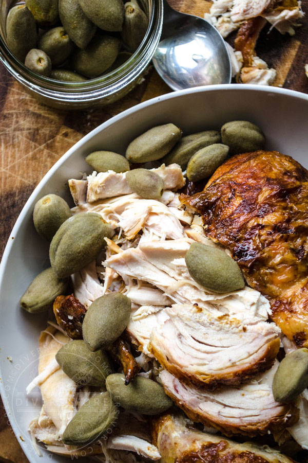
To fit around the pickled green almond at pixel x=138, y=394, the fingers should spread 1.9 centimeters.
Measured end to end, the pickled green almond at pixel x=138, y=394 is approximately 3.6 centimeters.
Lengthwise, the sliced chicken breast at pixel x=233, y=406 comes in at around 6.7 centimeters.
